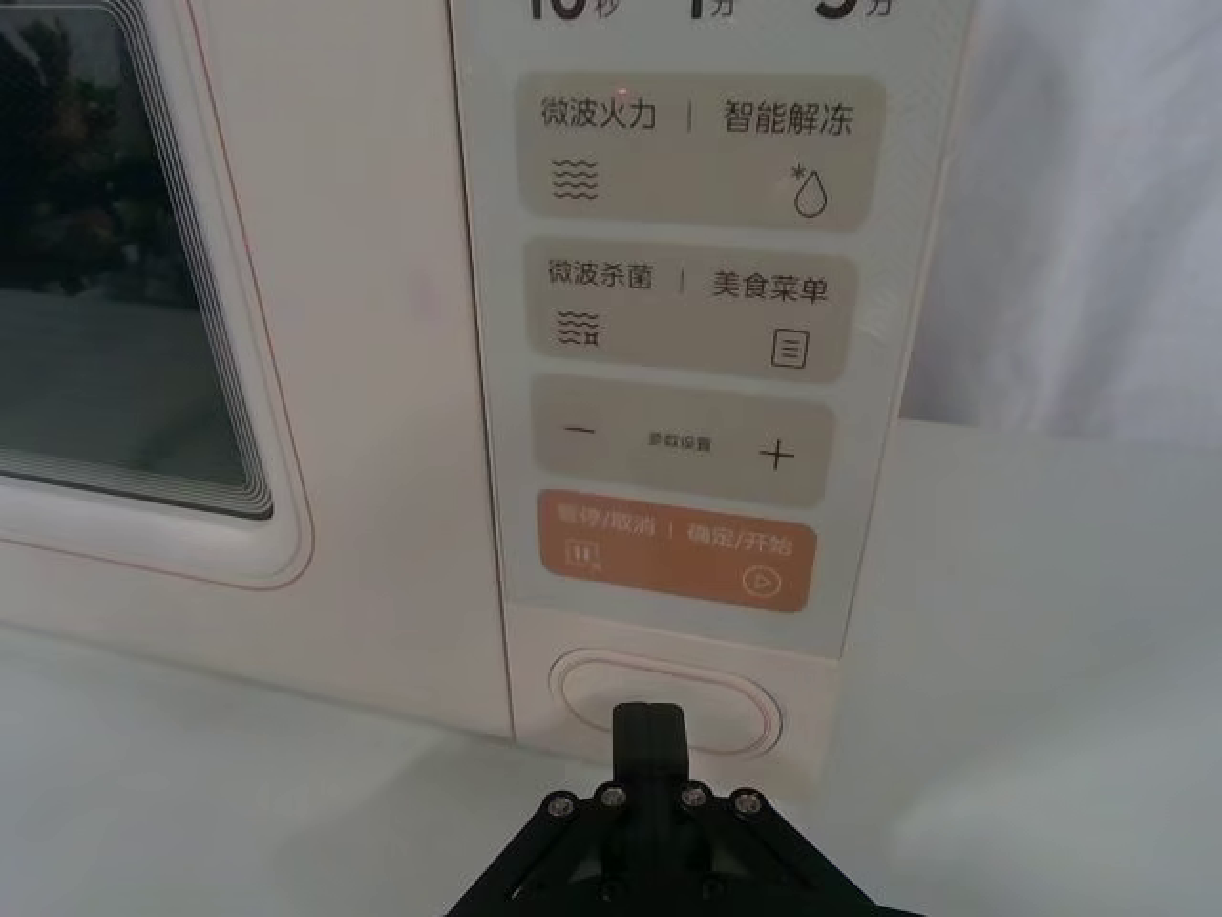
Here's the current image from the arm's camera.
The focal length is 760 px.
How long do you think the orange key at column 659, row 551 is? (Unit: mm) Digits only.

58

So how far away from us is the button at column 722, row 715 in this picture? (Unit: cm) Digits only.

18.0

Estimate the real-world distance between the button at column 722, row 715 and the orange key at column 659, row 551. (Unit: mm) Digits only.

49

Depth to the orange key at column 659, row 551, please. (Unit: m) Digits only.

0.160

